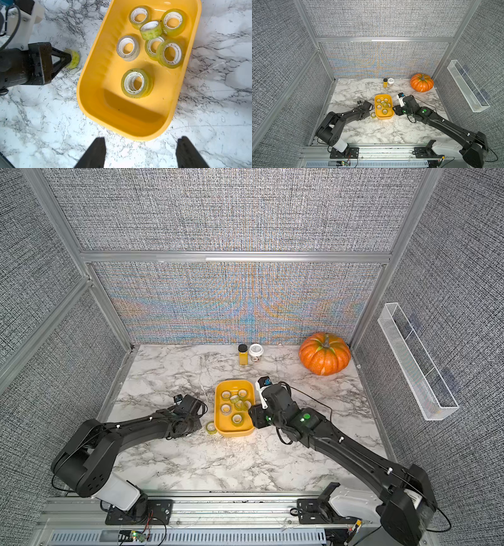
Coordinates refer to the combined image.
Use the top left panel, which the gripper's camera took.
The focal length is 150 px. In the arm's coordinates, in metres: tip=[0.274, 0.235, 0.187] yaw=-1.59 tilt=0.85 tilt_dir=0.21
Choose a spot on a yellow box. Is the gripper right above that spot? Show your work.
Yellow box: at (94, 71)
Spot straight below the gripper: (168, 133)
Gap right in the image ≈ -0.126 m
Gap up in the image ≈ 0.099 m
Image right, in the arm's axes = (cos(yaw), sin(yaw)) = (cos(-1.59), sin(-1.59)) = (-0.019, -1.000)
Image up, in the arm's axes = (-sin(yaw), cos(yaw)) = (1.000, -0.019)
Move = gap right × image right + gap up × image up = -0.126 × (-0.019, -1.000) + 0.099 × (1.000, -0.019) = (0.101, 0.124) m
New position = tip + move = (0.274, 0.235) + (0.101, 0.124) = (0.375, 0.359) m
Distance to move = √(0.101² + 0.124²) = 0.160 m
Lined up (within 0.02 m)? 0.160 ≥ 0.02, so no
